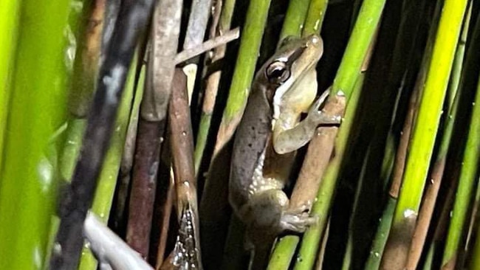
longest extent of the pale broken stem at (207, 46): 0.013 metres.
depth reading for the pale broken stem at (207, 46): 0.205 metres.
